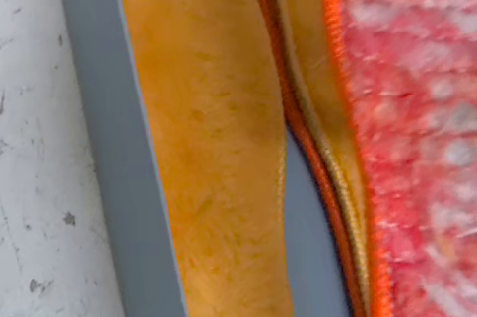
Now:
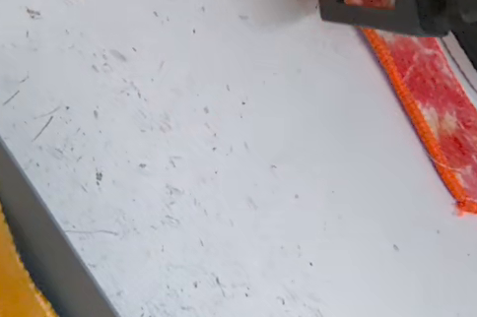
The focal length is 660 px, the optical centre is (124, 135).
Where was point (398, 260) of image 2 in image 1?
out of view
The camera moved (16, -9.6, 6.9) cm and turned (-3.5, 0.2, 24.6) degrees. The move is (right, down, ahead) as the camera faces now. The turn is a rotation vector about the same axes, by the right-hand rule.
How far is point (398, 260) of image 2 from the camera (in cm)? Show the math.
In image 1: out of view, so can't triangulate
Depth by eye ≈ 33.3 cm
